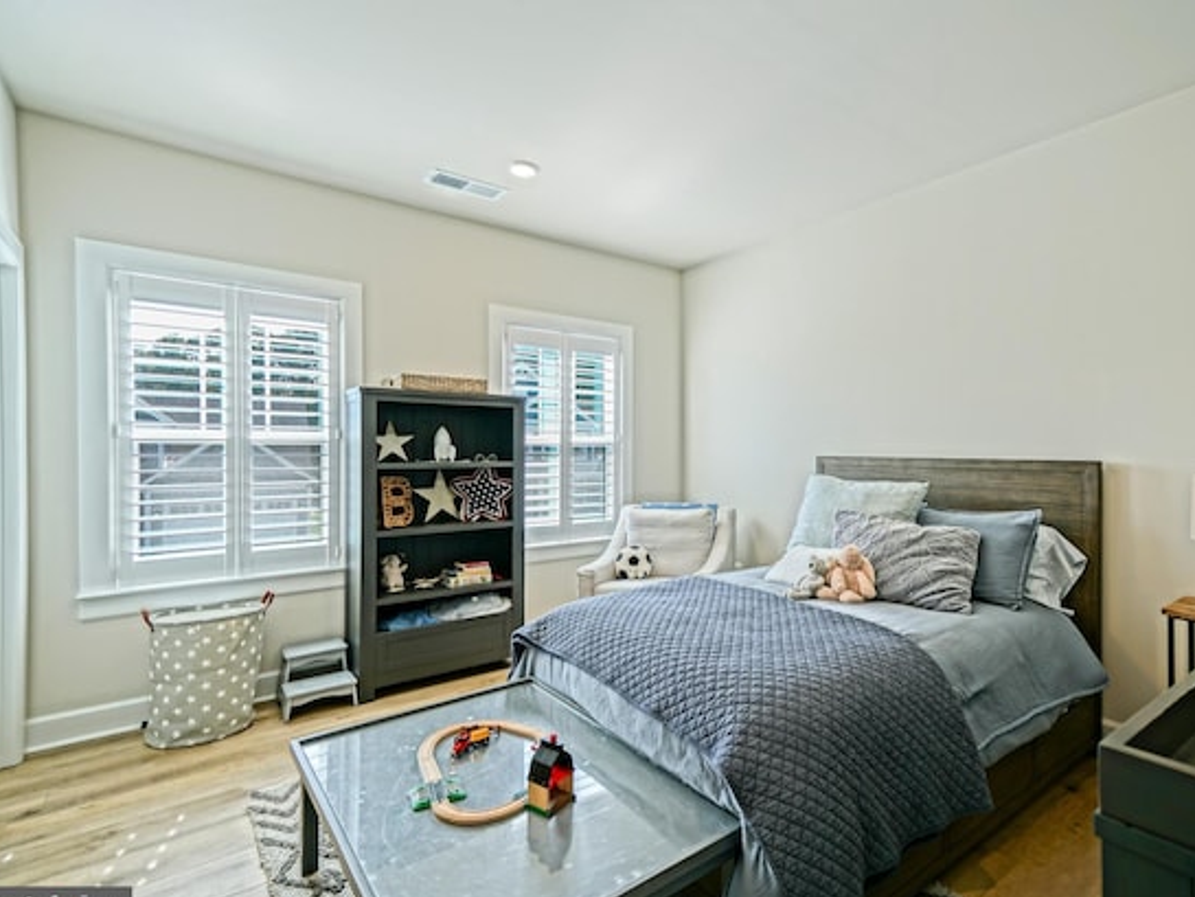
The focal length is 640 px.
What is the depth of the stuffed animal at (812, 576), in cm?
267.4
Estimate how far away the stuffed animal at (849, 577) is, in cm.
261.7
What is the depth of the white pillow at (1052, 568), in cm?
266.8
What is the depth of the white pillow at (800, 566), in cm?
291.6
